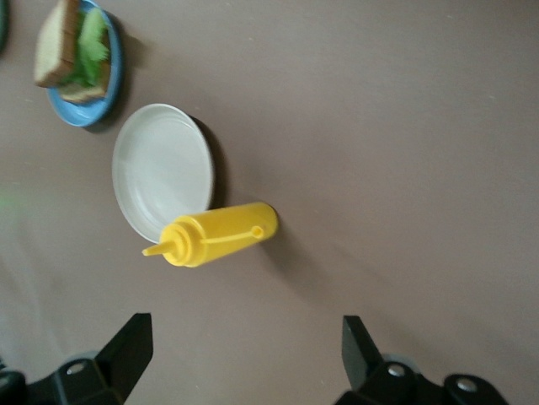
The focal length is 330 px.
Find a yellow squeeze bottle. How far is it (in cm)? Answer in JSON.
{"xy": [200, 238], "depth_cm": 28.4}
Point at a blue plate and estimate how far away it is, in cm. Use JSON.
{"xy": [85, 114], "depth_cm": 56.4}
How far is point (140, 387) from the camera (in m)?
0.57
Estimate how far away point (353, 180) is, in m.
0.35
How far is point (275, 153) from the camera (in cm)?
39.3
